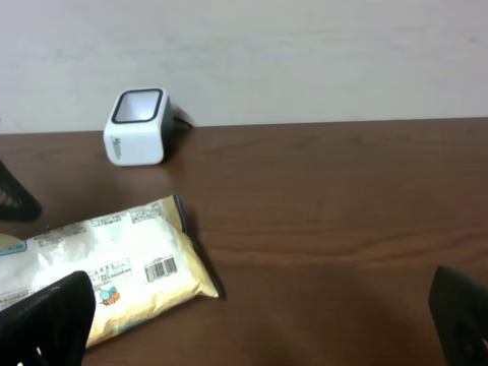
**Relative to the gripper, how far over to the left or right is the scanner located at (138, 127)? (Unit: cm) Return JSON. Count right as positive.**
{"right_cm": -17}

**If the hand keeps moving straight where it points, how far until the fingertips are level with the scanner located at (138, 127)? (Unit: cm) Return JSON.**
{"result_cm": 39}

